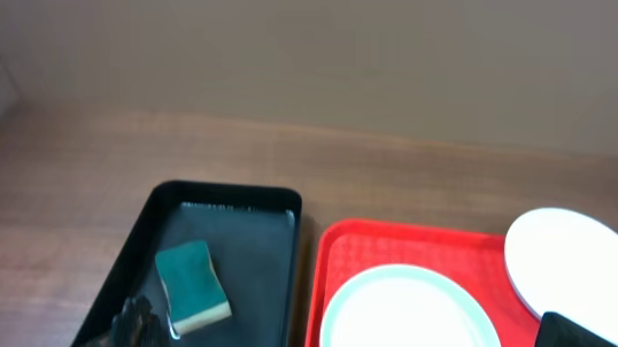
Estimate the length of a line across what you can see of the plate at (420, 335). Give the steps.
Real span ≈ 18.4 cm
Edge pixels: (321, 335), (496, 335)
Apparent span = 496 - 321 = 175 px
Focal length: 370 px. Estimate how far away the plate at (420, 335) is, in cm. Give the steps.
Distance from the camera = focal length * real span / apparent span = 370 * 18.4 / 175 = 38.9 cm
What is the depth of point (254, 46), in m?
0.56
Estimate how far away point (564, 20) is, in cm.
52.4
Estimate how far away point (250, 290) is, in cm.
41.4
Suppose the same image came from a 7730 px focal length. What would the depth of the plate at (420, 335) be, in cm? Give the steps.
Distance from the camera = focal length * real span / apparent span = 7730 * 18.4 / 175 = 812.8 cm
